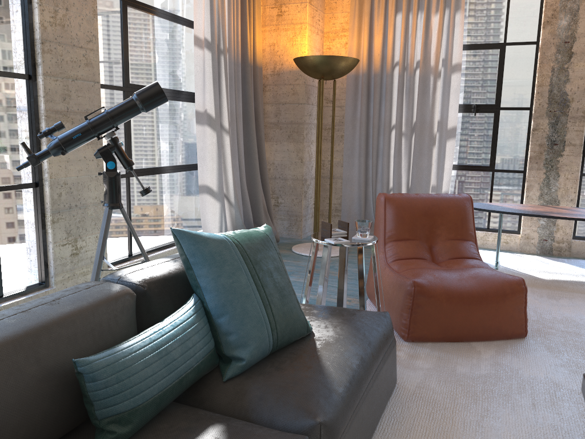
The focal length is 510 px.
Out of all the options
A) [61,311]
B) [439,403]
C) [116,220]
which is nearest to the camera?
[61,311]

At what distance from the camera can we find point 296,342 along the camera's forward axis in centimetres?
186

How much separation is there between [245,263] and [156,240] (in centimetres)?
258

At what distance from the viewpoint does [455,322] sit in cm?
283

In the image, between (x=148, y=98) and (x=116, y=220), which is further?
(x=116, y=220)

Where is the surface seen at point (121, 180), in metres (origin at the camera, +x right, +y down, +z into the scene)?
(-1.25, -0.28, 3.72)

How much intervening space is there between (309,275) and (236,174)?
2.21 metres

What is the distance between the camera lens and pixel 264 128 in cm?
553

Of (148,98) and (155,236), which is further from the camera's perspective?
(155,236)

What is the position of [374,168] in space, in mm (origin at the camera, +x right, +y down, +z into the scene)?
(869, -542, 5372)

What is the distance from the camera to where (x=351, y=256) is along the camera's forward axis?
15.8 feet

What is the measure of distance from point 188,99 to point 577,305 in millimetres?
3422

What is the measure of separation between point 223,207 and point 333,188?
5.80 feet

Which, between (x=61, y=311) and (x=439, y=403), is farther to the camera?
(x=439, y=403)

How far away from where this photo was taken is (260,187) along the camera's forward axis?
4.91 metres

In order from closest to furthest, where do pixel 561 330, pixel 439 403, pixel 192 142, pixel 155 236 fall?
pixel 439 403 < pixel 561 330 < pixel 155 236 < pixel 192 142

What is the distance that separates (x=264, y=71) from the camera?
5.43m

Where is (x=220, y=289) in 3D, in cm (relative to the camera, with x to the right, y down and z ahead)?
(-24, 23, 166)

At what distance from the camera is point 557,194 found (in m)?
4.96

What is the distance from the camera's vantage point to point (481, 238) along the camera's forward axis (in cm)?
532

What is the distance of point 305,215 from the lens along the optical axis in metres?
5.59

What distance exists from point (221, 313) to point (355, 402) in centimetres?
52

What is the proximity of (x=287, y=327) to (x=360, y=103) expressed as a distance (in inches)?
161
